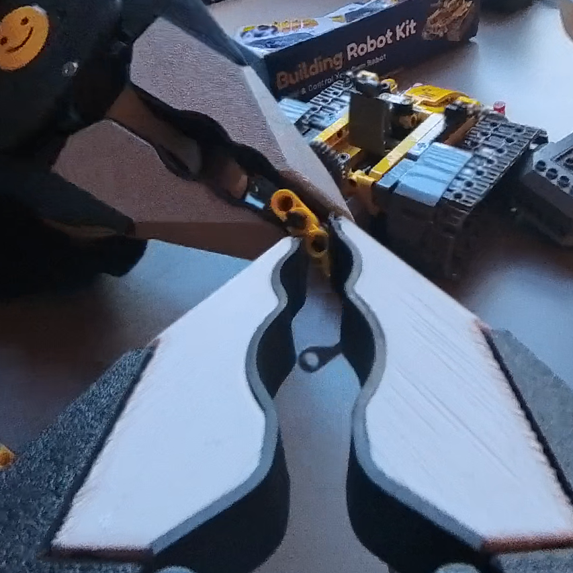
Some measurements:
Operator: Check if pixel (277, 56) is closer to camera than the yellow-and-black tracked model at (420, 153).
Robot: no
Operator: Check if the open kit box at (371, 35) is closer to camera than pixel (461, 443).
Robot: no
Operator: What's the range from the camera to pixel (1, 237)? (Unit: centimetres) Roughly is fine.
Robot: 34 centimetres, roughly.
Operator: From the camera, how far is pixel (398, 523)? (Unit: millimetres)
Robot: Maybe 68 millimetres.
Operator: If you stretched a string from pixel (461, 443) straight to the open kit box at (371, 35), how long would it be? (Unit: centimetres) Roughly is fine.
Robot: About 44 centimetres.
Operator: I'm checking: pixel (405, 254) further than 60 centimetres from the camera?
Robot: no
